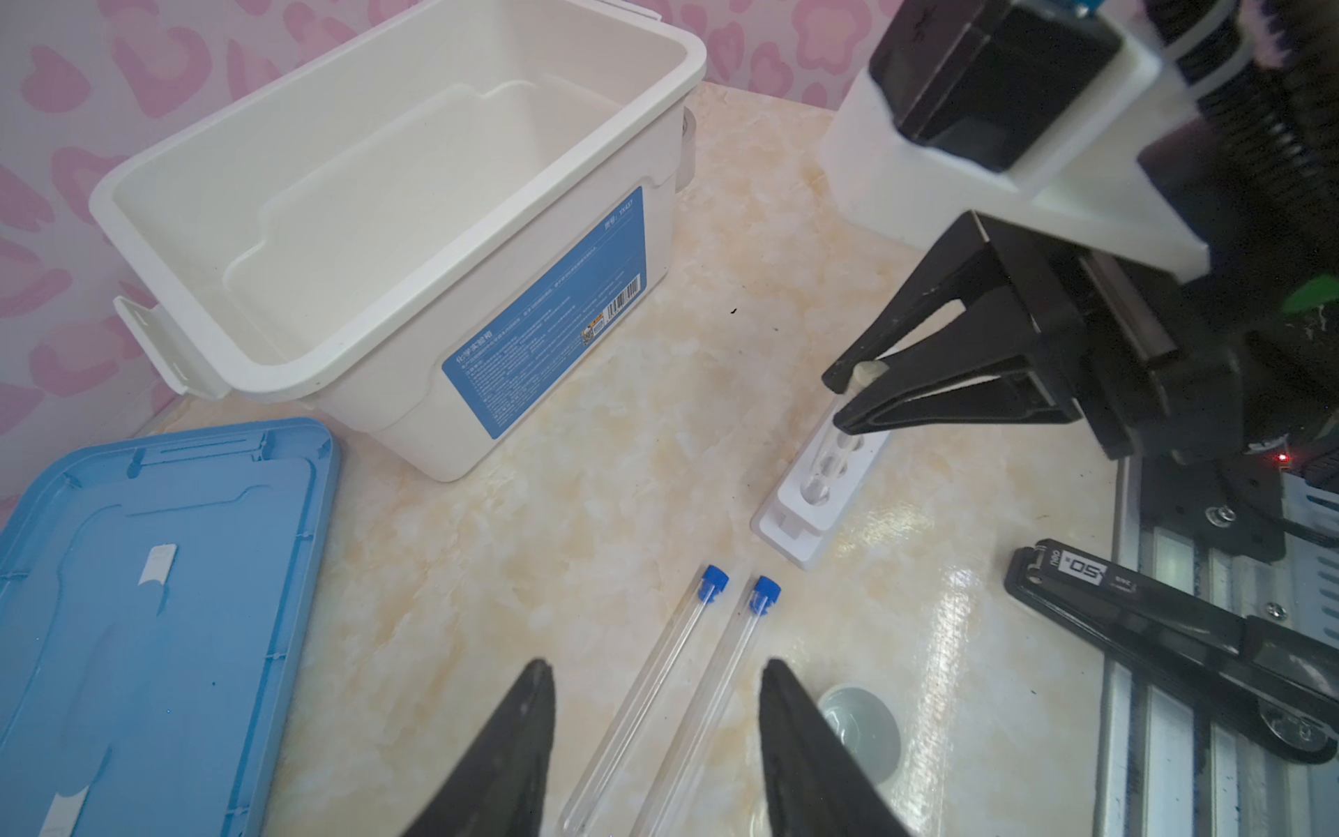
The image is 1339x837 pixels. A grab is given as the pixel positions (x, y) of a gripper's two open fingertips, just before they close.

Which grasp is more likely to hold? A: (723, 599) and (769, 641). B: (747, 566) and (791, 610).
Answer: B

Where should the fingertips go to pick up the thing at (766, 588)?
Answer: [[739, 578], [784, 619]]

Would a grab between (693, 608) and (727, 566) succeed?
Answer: Yes

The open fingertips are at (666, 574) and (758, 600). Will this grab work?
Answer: No

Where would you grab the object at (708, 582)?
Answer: [[704, 560], [718, 612]]

